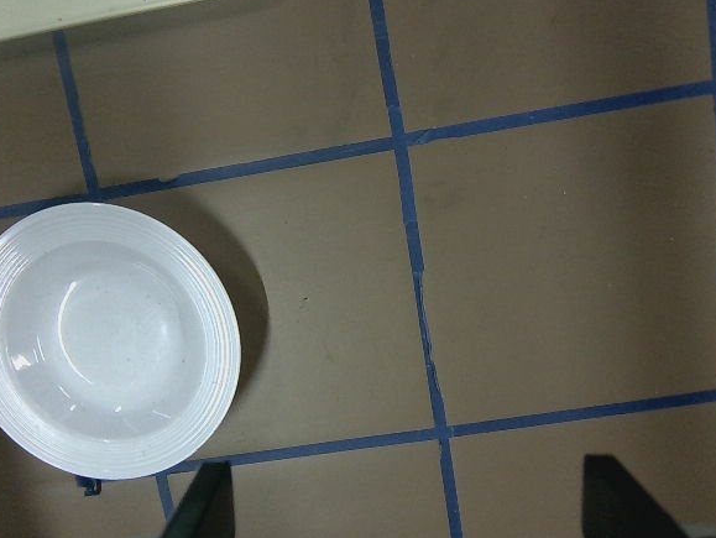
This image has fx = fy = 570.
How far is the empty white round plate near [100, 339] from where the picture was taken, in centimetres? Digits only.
47.6
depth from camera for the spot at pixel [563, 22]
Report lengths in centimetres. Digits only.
41.4
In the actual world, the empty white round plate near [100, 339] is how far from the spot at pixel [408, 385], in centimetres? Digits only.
25.7
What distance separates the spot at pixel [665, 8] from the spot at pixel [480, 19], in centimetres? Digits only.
13.4
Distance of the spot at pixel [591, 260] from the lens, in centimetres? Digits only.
44.4
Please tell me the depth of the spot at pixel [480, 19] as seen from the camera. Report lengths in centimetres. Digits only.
41.7
